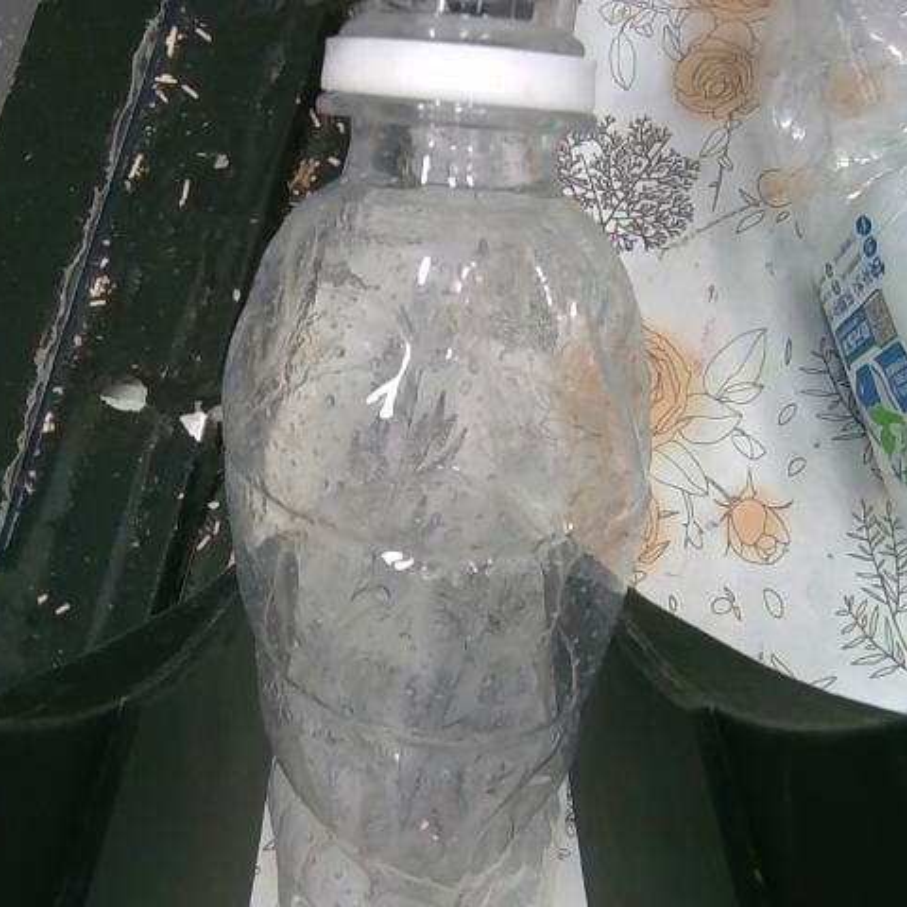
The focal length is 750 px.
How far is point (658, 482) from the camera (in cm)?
21.8
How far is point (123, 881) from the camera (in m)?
0.071
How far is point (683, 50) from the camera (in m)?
0.239
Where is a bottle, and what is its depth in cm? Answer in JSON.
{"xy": [435, 382], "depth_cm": 7.6}
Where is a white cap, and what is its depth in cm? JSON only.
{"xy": [380, 67], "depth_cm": 7.4}
